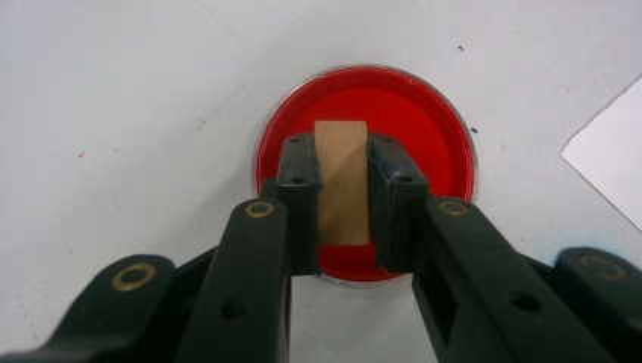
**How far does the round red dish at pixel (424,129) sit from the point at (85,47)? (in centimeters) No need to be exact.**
15 cm

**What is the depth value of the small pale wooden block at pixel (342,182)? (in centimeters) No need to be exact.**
10 cm

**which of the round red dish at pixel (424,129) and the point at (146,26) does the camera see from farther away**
the point at (146,26)

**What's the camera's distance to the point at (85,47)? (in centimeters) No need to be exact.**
14 cm

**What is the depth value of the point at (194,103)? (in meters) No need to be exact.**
0.14 m

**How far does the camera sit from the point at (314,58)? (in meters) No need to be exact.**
0.13 m

